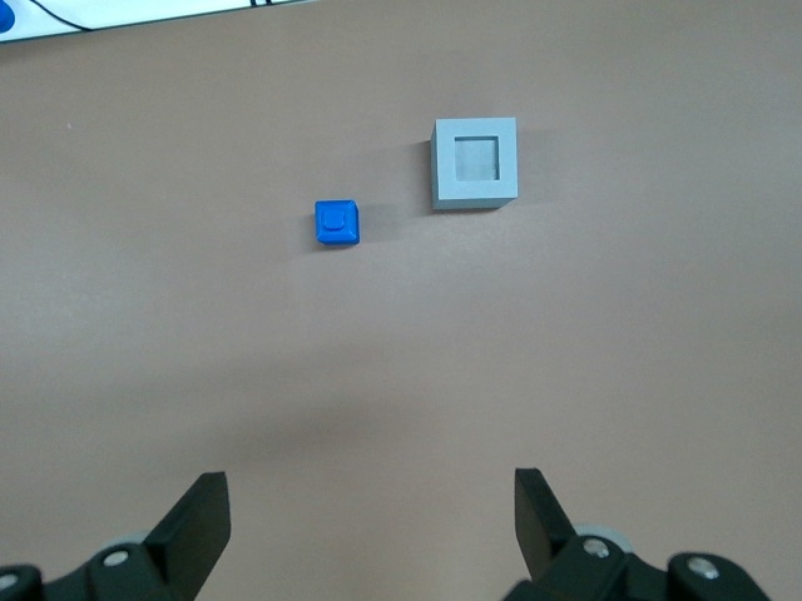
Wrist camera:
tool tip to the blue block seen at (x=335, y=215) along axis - 41.0 centimeters
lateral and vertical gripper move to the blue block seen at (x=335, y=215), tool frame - left: 7.4 centimeters; up: 9.9 centimeters
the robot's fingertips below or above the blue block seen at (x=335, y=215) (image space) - below
